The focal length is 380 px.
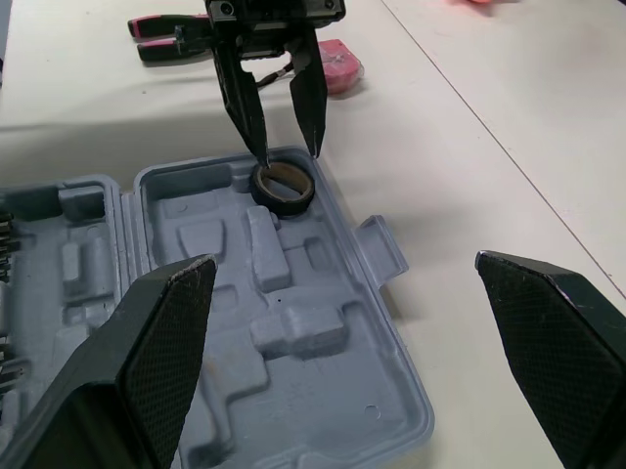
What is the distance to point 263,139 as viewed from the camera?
0.739 feet

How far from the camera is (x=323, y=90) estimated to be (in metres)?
0.23

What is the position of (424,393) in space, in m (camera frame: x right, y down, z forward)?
(0.056, 0.079, 0.189)

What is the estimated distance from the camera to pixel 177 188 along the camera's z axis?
0.827ft

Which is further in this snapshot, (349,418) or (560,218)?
(560,218)

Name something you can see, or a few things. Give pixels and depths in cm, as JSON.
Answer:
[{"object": "black roll", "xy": [285, 191], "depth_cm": 26.1}]

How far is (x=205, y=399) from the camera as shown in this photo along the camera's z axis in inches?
7.14

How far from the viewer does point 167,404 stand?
6.9cm

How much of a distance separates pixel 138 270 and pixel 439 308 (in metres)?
0.18

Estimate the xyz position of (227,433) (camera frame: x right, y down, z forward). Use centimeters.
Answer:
(-4.0, 9.3, 17.7)

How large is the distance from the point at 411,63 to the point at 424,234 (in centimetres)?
21.4

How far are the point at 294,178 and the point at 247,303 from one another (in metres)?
0.10

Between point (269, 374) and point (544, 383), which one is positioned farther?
point (269, 374)

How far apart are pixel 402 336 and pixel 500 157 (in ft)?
0.64

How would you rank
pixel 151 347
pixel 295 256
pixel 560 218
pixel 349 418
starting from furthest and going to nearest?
1. pixel 560 218
2. pixel 295 256
3. pixel 349 418
4. pixel 151 347

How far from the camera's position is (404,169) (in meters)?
0.30

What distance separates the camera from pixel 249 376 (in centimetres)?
19.2

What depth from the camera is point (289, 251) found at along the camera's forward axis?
0.24 meters
